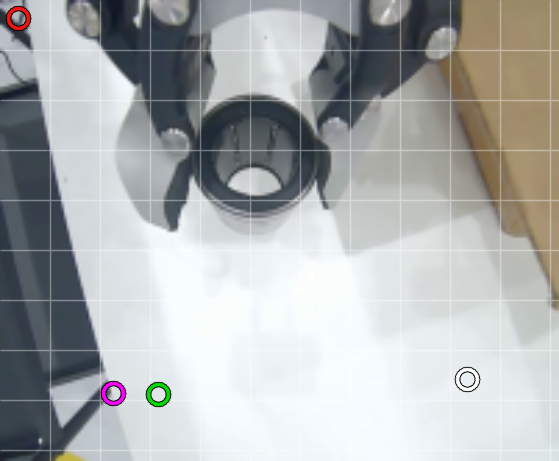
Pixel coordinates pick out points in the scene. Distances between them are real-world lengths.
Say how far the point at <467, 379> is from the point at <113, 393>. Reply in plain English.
~28.0 cm
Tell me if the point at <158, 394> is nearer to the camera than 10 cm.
No.
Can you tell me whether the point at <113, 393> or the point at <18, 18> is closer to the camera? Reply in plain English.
The point at <113, 393> is the nearer one.
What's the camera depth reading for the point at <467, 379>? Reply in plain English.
That's 24.4 cm.
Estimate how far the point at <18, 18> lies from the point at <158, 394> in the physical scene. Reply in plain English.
Close to 119.7 cm.
